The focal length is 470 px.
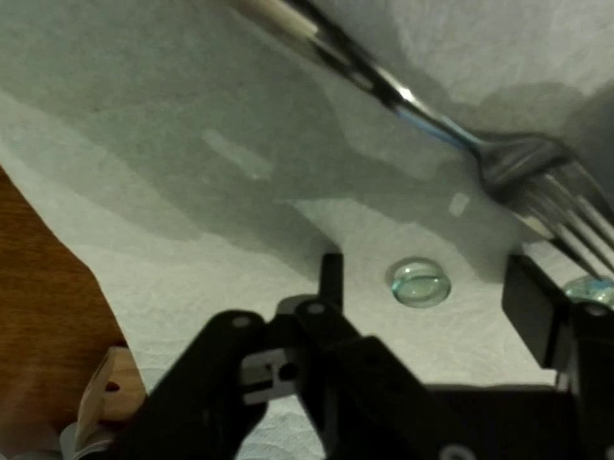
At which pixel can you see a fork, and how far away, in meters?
(513,163), 0.130 meters

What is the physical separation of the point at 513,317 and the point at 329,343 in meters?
0.082

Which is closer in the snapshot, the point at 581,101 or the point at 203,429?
the point at 203,429

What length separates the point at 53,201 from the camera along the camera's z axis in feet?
0.517

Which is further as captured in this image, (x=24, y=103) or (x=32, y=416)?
(x=32, y=416)

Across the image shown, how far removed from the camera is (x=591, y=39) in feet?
0.357

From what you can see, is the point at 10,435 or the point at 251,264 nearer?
the point at 251,264

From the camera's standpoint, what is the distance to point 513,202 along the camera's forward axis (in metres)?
0.138

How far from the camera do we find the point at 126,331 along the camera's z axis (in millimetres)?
207

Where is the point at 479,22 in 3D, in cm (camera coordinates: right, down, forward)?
(4.1, -4.9, 10.8)

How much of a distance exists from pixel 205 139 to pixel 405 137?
0.187ft

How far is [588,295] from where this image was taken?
0.170m

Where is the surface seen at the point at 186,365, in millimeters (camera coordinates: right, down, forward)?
(-25, 29, 101)

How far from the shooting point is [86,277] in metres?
0.192

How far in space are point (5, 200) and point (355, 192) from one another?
11.9 centimetres

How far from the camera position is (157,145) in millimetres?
139

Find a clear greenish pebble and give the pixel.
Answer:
[421, 283]

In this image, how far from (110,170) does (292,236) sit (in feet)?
0.198

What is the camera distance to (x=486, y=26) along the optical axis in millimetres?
109
